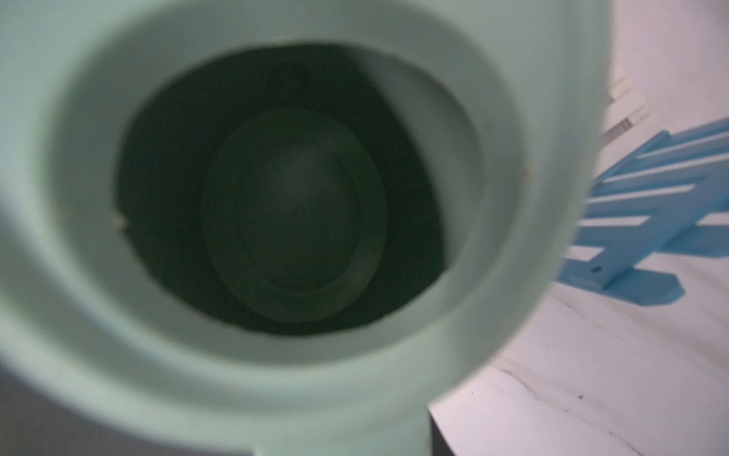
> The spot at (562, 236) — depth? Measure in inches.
1.3
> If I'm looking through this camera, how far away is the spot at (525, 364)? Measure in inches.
11.3
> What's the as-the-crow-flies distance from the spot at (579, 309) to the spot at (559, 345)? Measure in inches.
1.8
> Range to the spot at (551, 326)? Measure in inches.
11.2
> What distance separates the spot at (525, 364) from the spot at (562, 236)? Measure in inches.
13.1
